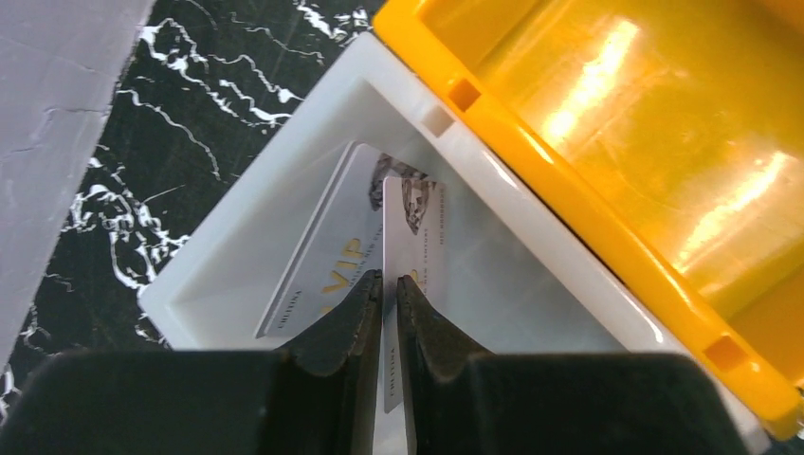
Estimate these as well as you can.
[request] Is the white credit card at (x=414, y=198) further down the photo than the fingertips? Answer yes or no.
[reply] No.
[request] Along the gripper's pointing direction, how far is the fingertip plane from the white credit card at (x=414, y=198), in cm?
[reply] 2.3 centimeters.
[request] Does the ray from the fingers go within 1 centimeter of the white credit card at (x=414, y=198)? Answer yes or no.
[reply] No.
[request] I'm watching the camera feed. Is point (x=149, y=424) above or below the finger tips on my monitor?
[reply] Below.
